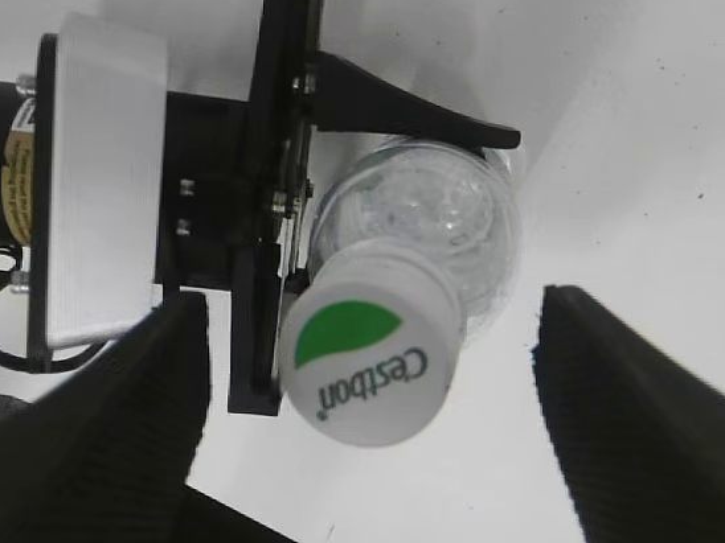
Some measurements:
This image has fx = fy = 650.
end effector tip to the white cap distance - 0.019 m
finger alignment to the bottle - right: 0.002 m, up: 0.018 m
